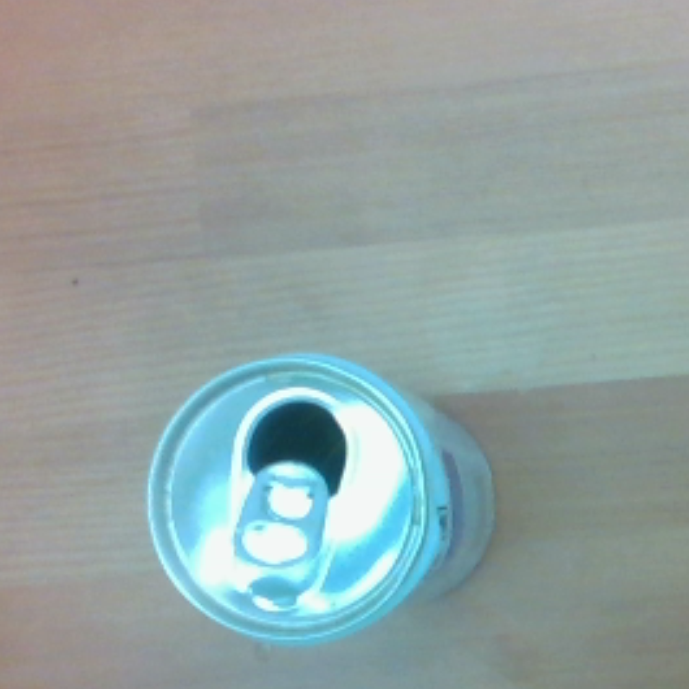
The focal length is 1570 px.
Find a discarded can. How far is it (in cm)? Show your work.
Pixel: (321, 497)
Edges: (258, 362), (371, 619)
Apparent size = √((371 − 258)² + (619 − 362)²) = 281 px
Physical size ≈ 5.5 cm
Depth = focal length × physical size / apparent size = 1570 × 5.5 / 281 = 30.7 cm
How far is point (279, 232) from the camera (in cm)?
44.4
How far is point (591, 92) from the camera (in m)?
0.443
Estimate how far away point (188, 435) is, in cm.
30.5
